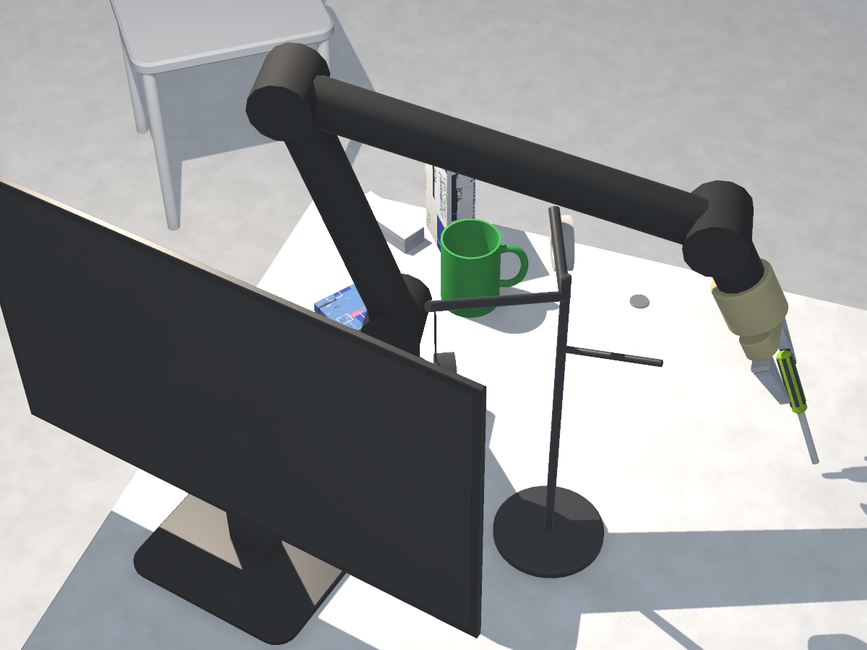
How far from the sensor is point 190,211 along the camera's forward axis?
3.582 meters

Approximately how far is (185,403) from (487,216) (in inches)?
79.07

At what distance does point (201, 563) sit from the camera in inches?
68.85

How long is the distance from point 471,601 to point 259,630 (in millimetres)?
265

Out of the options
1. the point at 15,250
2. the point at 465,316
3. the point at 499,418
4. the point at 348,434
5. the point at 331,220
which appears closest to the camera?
the point at 348,434

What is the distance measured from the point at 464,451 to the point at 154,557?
51.6cm

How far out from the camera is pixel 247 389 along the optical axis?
153.5 cm

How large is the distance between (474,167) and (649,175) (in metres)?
2.088

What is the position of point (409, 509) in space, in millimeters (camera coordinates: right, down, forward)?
(-24, 181, 1513)

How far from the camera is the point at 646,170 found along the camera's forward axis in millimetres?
3673

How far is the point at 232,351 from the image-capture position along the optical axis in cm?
150.6

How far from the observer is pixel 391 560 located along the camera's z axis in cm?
159.3

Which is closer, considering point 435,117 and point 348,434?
point 348,434

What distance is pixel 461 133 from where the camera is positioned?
5.338 feet

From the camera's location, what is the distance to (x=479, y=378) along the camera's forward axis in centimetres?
196.3

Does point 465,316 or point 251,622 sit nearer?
point 251,622

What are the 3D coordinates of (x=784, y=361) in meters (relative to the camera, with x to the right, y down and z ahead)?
(0.408, 0.042, 1.794)
